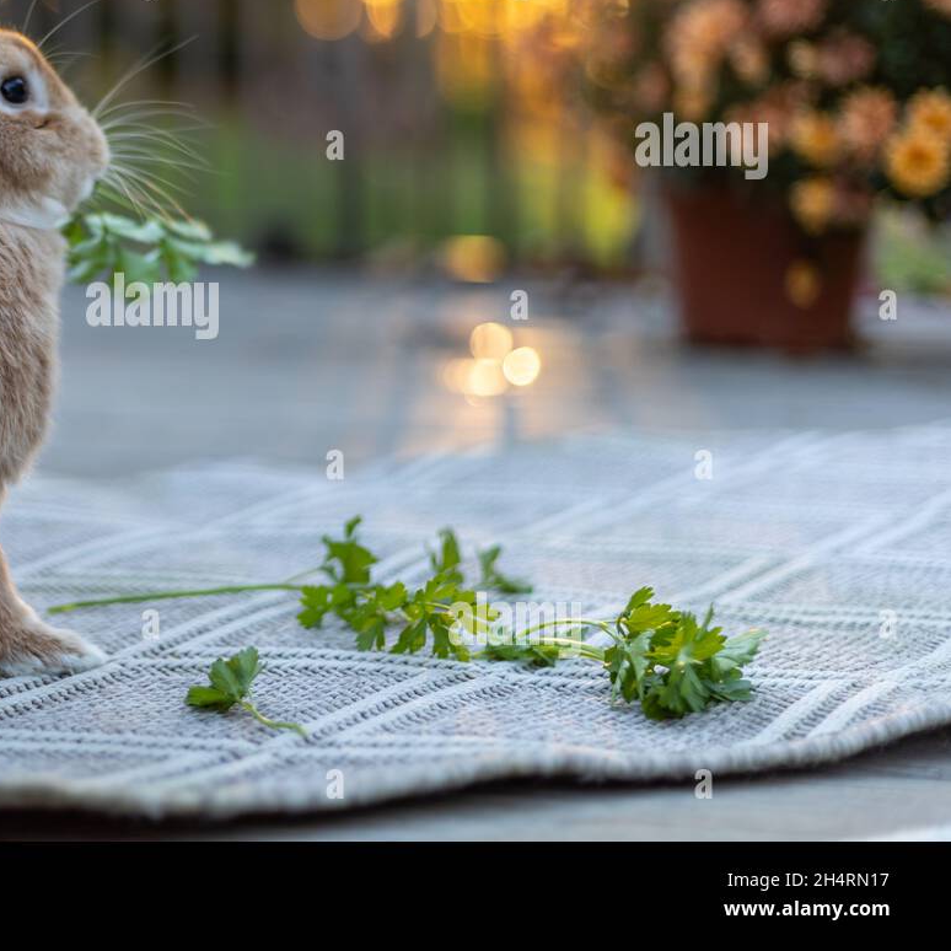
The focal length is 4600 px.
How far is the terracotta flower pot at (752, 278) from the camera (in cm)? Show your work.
Edge pixels: (670, 260), (864, 260)
True span ~ 12.9 cm
Apparent span = 864 - 670 = 194 px
Depth = focal length * true span / apparent span = 4600 * 12.9 / 194 = 305.9 cm
